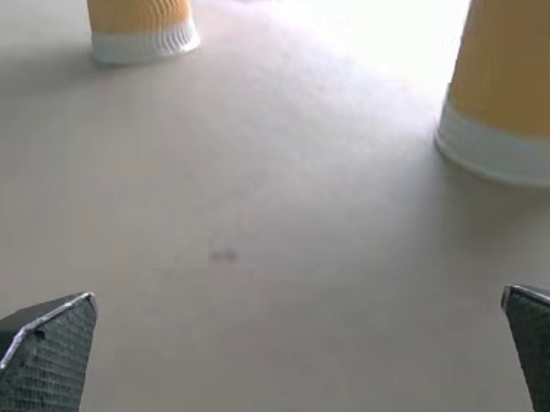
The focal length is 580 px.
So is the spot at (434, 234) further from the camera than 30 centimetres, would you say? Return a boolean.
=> False
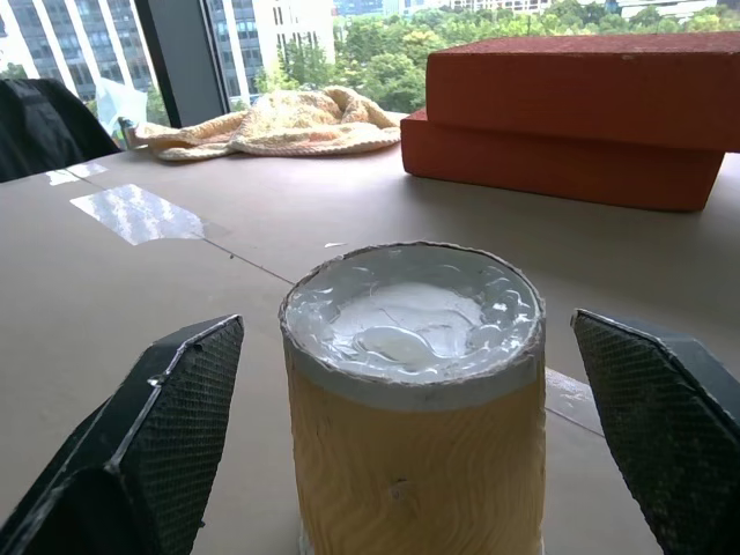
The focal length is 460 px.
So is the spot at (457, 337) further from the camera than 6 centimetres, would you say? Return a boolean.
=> True
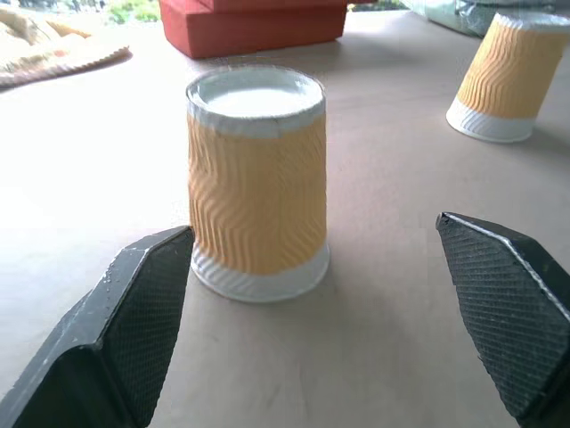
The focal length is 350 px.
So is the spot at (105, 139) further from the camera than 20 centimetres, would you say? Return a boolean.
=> True
